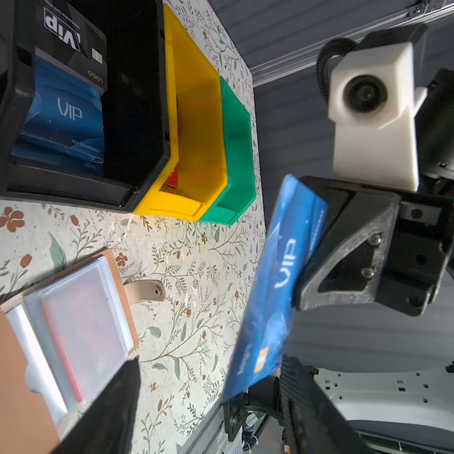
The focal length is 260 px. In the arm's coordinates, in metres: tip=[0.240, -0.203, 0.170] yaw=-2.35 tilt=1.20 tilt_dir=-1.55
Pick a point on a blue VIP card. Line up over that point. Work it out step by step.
Blue VIP card: pixel (301, 210)
Going straight down, the gripper lands at: (5, 346)
Offset right in the image ≈ 0.019 m
Offset up in the image ≈ 0.060 m
Image right, in the arm's axes = (cos(yaw), sin(yaw)) = (cos(-2.35), sin(-2.35)) = (-0.703, -0.711)
Image up, in the arm's axes = (-sin(yaw), cos(yaw)) = (0.711, -0.703)
Move = offset right × image right + offset up × image up = 0.019 × (-0.703, -0.711) + 0.060 × (0.711, -0.703) = (0.029, -0.056) m
New position = tip + move = (0.240, -0.203) + (0.029, -0.056) = (0.269, -0.259) m
Distance to move = √(0.029² + (-0.056)²) = 0.063 m
Lined up before the move (within 0.02 m)? 0.063 ≥ 0.02, so no
